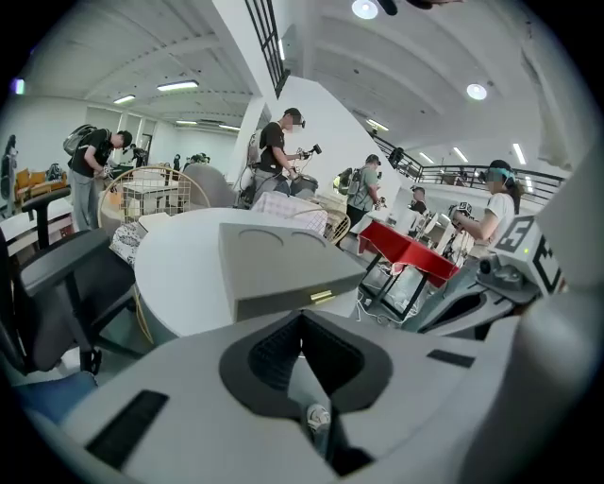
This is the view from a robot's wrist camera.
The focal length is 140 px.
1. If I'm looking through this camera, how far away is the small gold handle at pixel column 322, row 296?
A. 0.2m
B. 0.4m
A
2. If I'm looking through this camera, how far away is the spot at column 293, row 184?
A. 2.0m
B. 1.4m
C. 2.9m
C
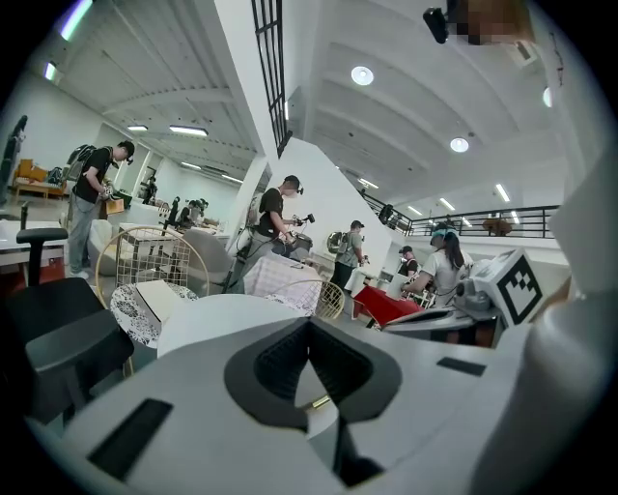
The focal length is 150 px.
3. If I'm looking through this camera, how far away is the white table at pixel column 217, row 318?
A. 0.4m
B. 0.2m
A
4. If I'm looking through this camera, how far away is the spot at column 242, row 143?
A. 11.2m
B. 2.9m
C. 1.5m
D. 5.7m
B
